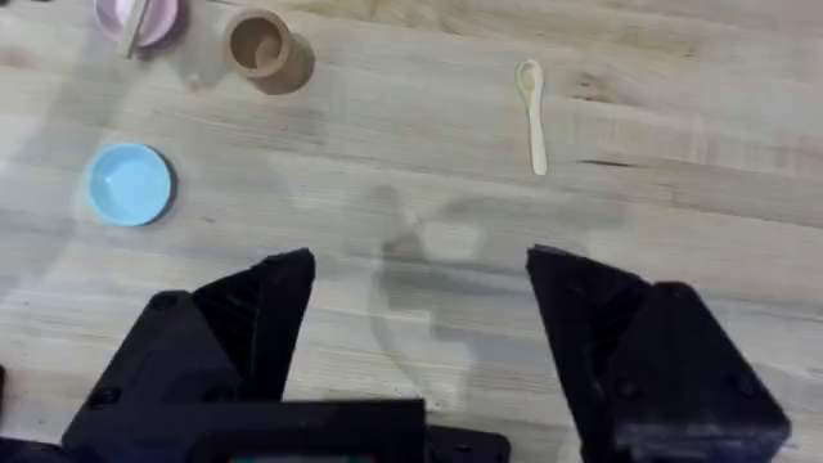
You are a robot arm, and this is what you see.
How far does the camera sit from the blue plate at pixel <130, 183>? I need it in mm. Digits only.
450

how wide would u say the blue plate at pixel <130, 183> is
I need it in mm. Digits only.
84

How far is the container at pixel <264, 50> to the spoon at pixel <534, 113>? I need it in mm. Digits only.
261

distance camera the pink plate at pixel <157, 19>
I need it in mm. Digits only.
445

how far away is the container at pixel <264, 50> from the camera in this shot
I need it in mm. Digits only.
435

